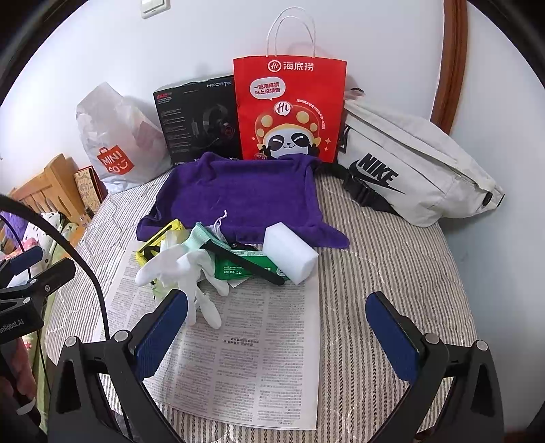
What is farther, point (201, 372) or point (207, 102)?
point (207, 102)

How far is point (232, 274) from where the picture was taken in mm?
301

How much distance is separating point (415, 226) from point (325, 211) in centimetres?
20.8

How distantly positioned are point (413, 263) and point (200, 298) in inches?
14.34

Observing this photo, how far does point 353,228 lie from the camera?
0.379 m

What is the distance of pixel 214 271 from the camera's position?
0.293 m

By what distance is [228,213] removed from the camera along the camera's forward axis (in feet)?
1.325

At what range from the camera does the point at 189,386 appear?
7.99 inches

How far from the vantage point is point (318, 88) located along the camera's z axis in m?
0.350

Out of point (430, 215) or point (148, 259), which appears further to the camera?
point (430, 215)

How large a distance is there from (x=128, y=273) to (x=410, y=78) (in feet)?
2.716

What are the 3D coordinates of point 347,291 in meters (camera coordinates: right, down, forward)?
(0.108, 0.091, 0.298)

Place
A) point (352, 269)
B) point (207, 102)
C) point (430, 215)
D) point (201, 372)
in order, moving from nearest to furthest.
point (201, 372) → point (352, 269) → point (430, 215) → point (207, 102)

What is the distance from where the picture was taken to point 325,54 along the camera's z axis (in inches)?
13.88

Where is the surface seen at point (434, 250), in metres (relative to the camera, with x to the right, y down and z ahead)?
(0.322, 0.038, 0.339)

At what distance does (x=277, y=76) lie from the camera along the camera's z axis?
0.340 m

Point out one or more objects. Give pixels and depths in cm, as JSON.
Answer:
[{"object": "white glove", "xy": [184, 266], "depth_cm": 25.0}, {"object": "yellow pouch", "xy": [157, 240], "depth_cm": 30.9}, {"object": "white sponge block", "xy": [290, 254], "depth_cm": 28.5}, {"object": "newspaper", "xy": [252, 358], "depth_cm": 23.5}, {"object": "purple towel", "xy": [245, 198], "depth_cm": 43.1}, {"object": "red paper bag", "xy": [290, 109], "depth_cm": 39.4}]

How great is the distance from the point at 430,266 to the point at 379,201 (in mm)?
173
